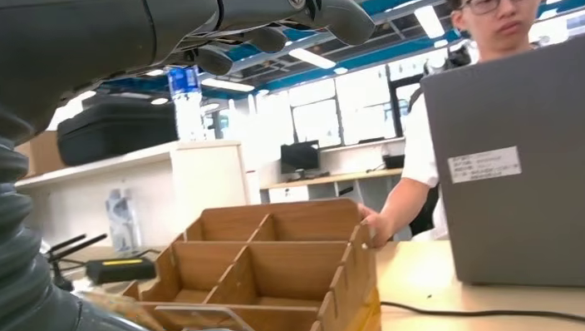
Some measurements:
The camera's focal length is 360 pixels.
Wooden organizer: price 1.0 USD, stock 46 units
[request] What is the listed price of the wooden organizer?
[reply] 1.0 USD
[request] how far away is the box @ (281, 262) from the camera in this shot
Answer in centimetres. Digits only.
[reply] 32.4
[request] Could you figure out which of pixel (309, 294) and pixel (280, 217) is farther away?
[reply] pixel (280, 217)
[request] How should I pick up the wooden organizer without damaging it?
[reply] Hold it by its outer walls with both hands and keep it level.
[request] Is the distance from the camera to pixel (270, 254) smaller than the distance from the camera to pixel (248, 219)? Answer yes or no.
[reply] Yes
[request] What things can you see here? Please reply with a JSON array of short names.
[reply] ["robot hand", "wooden box with compartments", "laptop", "person with glasses", "water bottles", "black case", "monitor", "desk", "shelf", "black cable", "windows", "ceiling lights"]
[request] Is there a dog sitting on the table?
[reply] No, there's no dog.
